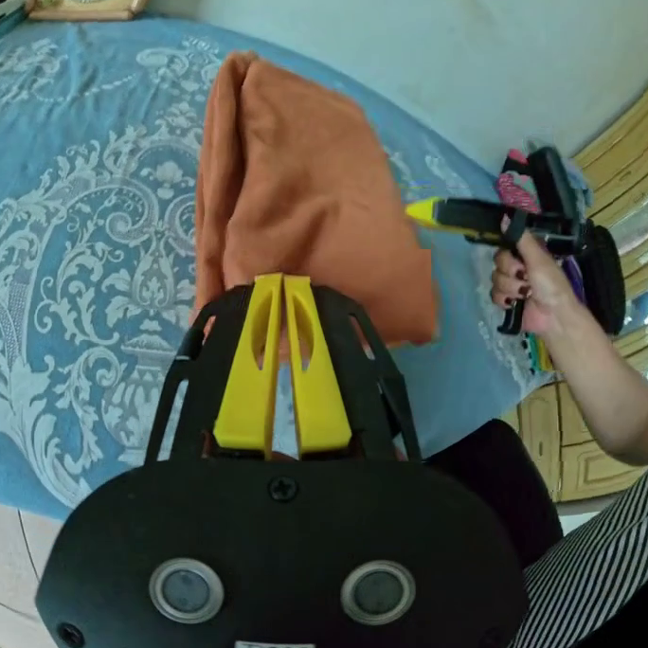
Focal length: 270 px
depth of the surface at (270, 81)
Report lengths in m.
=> I'd estimate 0.267 m.
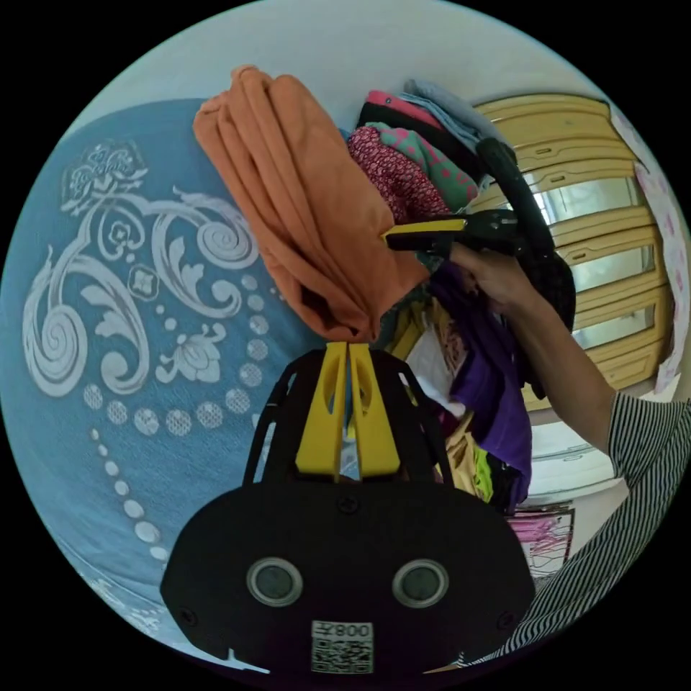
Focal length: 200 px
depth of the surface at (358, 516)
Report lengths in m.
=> I'd estimate 0.044 m.
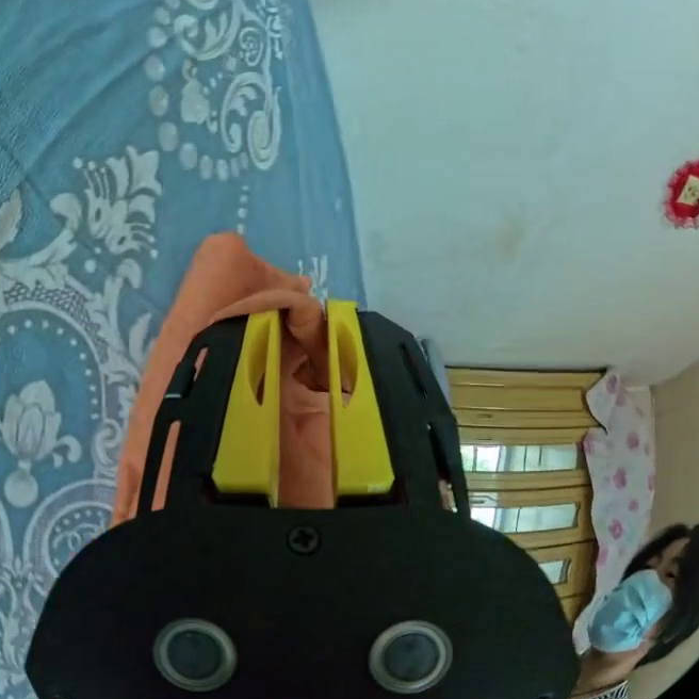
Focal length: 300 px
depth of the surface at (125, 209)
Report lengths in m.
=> I'd estimate 0.128 m.
